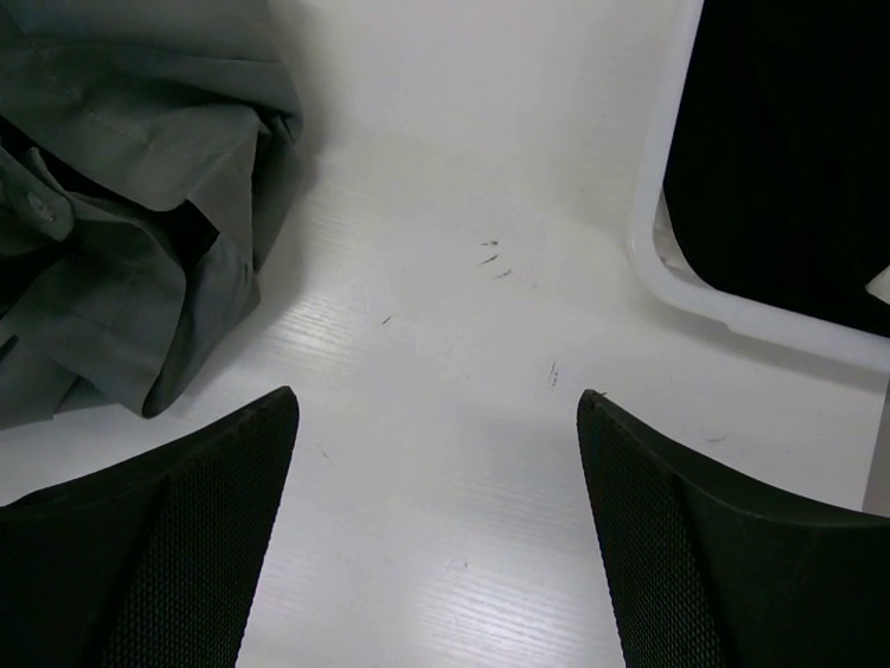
Poking the white basket at (753,319) so it moves toward the image's vertical centre line: right or left side?
=> right
Would the test x < width / 2 evaluate to true for the grey fabric at (149,112)?
=> yes
